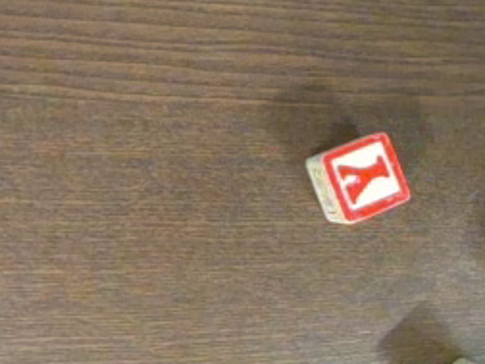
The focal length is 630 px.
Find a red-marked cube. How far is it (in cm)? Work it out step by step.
Location: (357, 176)
Edges: (344, 146), (372, 215)
Span in pixels = √((372 − 344)² + (215 − 146)²) = 74 px
Actual span ≈ 3.0 cm
Depth = focal length × actual span / span in pixels = 630 × 3.0 / 74 = 25.5 cm
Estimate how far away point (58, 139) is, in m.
0.272
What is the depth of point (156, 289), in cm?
27.2
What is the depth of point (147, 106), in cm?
27.7
